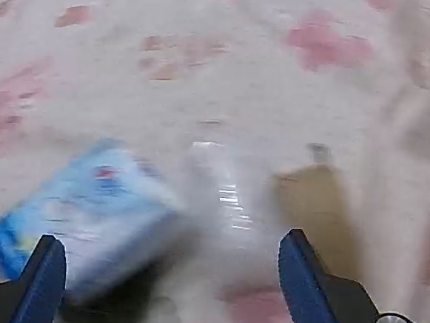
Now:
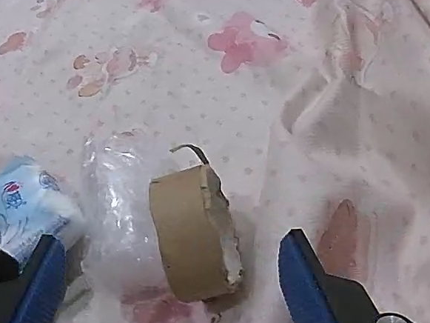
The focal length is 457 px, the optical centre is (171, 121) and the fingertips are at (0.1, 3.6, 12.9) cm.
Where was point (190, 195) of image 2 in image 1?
[313, 194]
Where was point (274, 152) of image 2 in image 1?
[374, 156]
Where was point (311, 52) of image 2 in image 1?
[393, 59]
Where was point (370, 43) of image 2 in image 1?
out of view
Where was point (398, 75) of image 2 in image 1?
out of view
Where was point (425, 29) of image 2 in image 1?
out of view
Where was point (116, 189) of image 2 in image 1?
[234, 183]
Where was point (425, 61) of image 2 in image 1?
out of view
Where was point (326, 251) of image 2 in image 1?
[425, 255]
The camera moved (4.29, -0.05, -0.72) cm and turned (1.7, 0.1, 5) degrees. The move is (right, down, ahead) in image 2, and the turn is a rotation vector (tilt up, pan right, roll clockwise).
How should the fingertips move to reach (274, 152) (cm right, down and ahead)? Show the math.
In image 1: (374, 156)
Lens distortion: too large to triangulate
Depth ≈ 17.5 cm
Right of the camera = (x - centre x) * depth / focal length = (274 - 171) * 17.5 / 457 = 3.9 cm
Down from the camera = (y - centre y) * depth / focal length = (152 - 121) * 17.5 / 457 = 1.2 cm
Offset = (right, down, depth) - fingertips = (3.9, 1.2, 17.5) - (0.1, 3.6, 12.9) = (3.8, -2.4, 4.6) cm
If I closed now, would that point be between the fingertips? no
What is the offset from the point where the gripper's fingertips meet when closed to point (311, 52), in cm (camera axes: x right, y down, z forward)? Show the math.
In image 1: (393, 59)
Lens distortion: too large to triangulate
Depth ≈ 23.9 cm
Right of the camera ≈ 7.7 cm
Down from the camera ≈ -3.7 cm
Offset = (right, down, depth) - fingertips = (7.7, -3.7, 23.9) - (0.1, 3.6, 12.9) = (7.6, -7.3, 11.0) cm
If I closed now, would that point be between the fingertips? no
